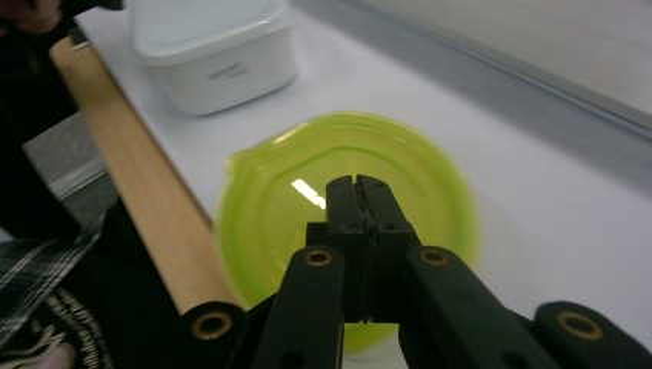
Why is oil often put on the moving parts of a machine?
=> Oil reduces friction so the parts move smoothly and wear out more slowly.
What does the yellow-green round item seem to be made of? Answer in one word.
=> Plastic
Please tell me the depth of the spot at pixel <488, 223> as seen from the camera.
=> Approximately 0.193m.
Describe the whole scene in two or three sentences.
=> A black gripper reaches over a yellow-green round item on a white tabletop with a wooden edge. A white rectangular container sits further back on the table. Part of a person in dark clothing is visible at the left.
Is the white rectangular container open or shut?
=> Shut, with its lid on
